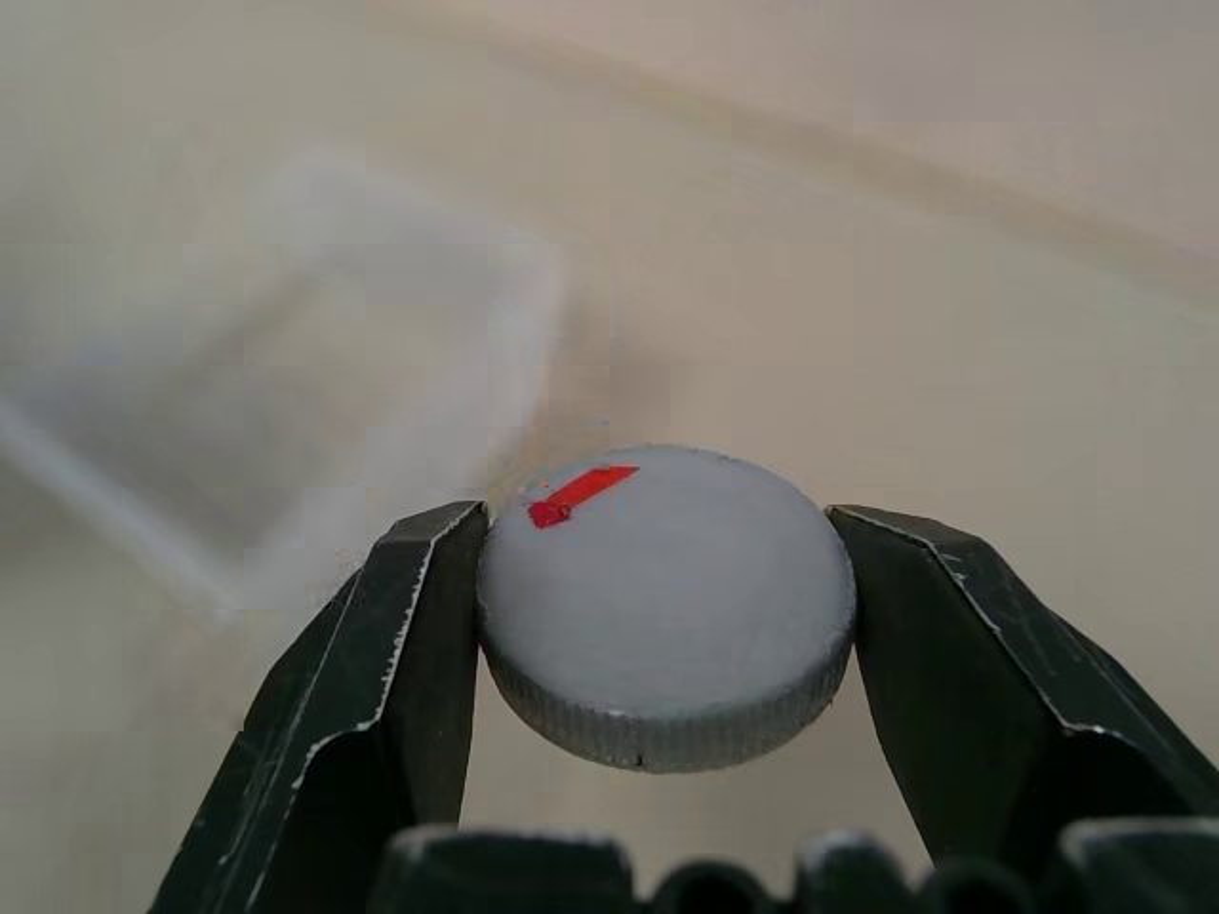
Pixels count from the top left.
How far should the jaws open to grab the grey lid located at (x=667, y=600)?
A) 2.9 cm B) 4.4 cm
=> B
